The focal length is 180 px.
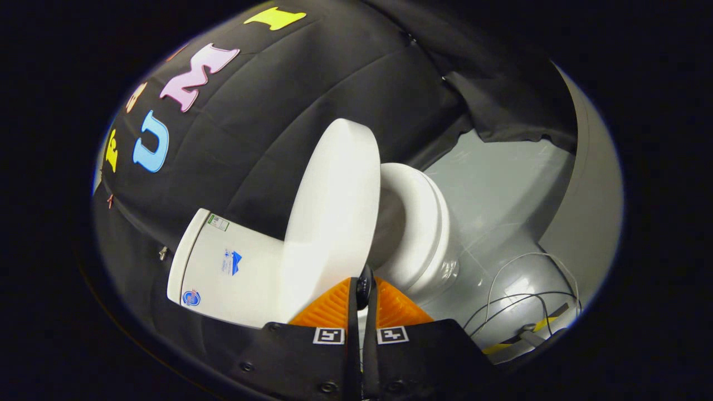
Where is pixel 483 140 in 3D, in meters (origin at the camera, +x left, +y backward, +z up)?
(-0.560, -0.648, 0.355)

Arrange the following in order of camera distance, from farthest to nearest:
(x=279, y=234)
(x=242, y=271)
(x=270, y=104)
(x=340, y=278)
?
(x=279, y=234) → (x=270, y=104) → (x=242, y=271) → (x=340, y=278)

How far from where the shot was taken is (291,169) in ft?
2.13

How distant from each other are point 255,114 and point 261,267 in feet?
1.84

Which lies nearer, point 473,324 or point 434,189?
point 434,189

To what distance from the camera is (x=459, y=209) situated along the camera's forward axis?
62.7cm

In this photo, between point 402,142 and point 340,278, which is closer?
point 340,278

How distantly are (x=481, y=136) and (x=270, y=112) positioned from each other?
0.88m

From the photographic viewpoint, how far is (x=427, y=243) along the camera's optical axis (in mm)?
218

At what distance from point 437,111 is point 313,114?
519 mm

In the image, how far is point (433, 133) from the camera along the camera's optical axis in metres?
0.71

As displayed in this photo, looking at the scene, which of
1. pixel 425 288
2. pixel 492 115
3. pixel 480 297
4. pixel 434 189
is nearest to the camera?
pixel 425 288

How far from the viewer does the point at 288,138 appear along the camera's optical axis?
0.57 meters

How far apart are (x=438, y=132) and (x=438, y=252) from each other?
722mm

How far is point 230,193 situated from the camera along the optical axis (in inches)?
24.47

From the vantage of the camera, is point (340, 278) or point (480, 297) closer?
point (340, 278)

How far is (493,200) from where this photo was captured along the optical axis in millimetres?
538

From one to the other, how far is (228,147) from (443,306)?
1.00m

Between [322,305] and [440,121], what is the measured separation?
86.1 cm

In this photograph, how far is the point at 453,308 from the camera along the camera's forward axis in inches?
18.21

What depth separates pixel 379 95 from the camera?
0.55m

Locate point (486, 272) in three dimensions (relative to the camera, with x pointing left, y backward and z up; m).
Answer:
(-0.407, -0.455, -0.241)

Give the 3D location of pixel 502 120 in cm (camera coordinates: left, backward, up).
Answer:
(-62.5, -53.0, 44.5)
